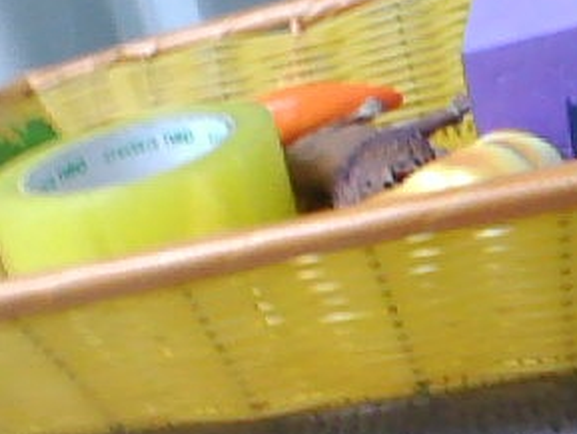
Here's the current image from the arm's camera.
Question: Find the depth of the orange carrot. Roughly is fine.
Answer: about 17 in

